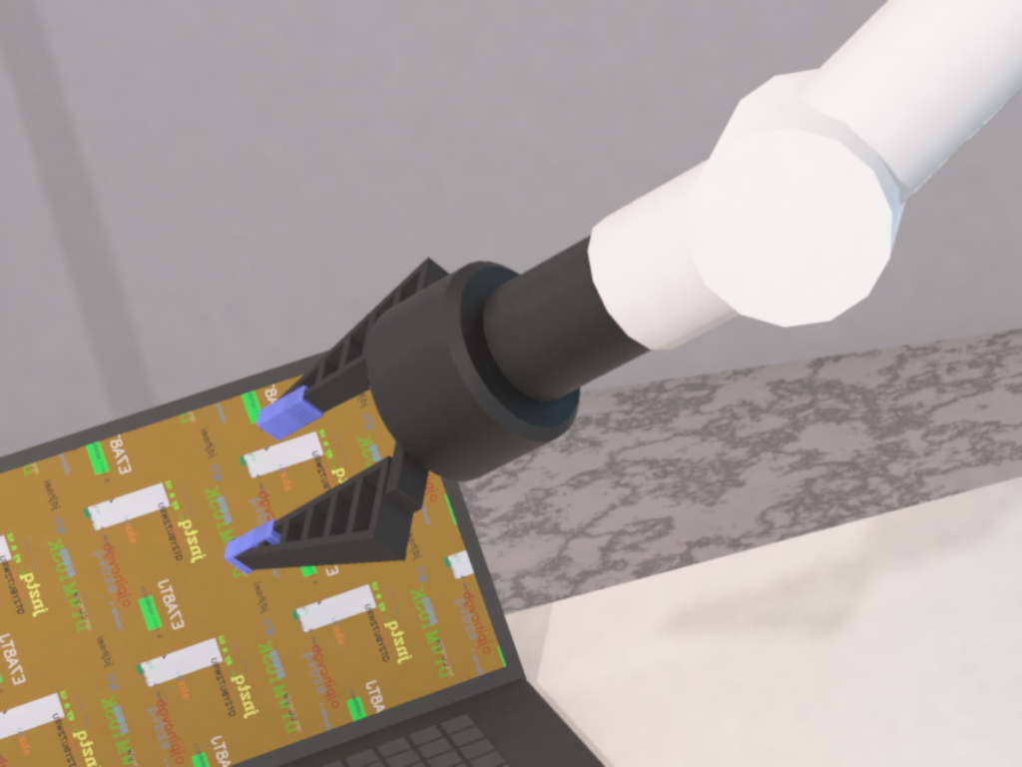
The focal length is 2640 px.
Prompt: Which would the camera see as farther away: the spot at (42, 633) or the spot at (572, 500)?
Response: The spot at (572, 500).

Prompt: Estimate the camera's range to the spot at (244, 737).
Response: 1.48 meters.

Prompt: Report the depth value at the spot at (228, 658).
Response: 1.48 meters.

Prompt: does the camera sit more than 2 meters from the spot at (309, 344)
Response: Yes.

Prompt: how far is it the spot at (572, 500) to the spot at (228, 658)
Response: 2.33 meters.

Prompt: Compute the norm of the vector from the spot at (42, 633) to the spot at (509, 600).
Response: 2.07 meters.

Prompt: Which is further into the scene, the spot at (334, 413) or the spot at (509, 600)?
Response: The spot at (509, 600).

